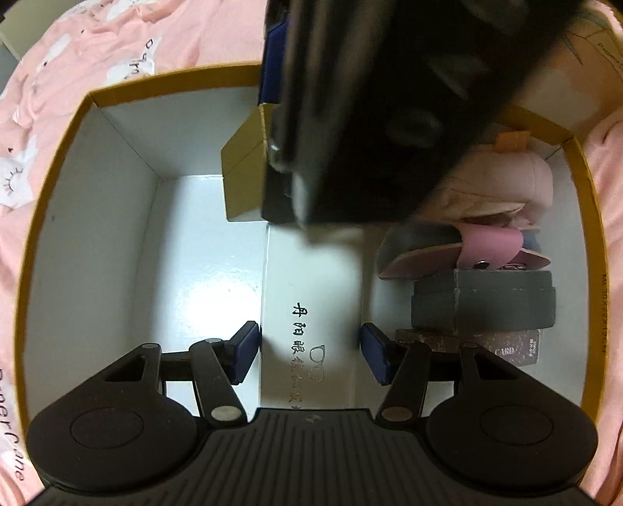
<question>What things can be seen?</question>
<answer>A large open box holding a long white box, a dark grey box, a pink strap-like item and other small boxes, with a black gripper above and pink printed fabric around it.</answer>
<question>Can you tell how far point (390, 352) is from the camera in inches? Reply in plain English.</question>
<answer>Point (390, 352) sits 4.1 inches from the camera.</answer>
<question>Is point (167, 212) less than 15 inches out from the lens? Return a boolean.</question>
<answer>true</answer>
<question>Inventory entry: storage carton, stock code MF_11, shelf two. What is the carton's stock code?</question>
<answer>The carton's stock code is MF_11.</answer>
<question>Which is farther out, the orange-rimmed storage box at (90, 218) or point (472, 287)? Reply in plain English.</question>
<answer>As for the orange-rimmed storage box at (90, 218) and point (472, 287), the farther away is the orange-rimmed storage box at (90, 218).</answer>
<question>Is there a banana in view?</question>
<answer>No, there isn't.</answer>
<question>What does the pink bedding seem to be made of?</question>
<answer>It seems to be made of soft fabric.</answer>
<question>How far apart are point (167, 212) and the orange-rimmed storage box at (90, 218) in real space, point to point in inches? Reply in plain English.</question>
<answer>The segment joining point (167, 212) and the orange-rimmed storage box at (90, 218) has a length of 2.6 inches.</answer>
